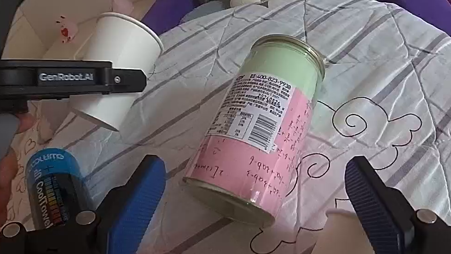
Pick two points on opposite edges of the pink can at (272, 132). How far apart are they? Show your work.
True size ≈ 6.0 cm
Opposite edges: (220, 107), (301, 147)
Apparent size = √((301 - 220)² + (147 - 107)²) = 90 px
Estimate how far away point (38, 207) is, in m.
0.169
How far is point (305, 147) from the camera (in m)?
0.221
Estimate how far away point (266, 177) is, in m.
0.159
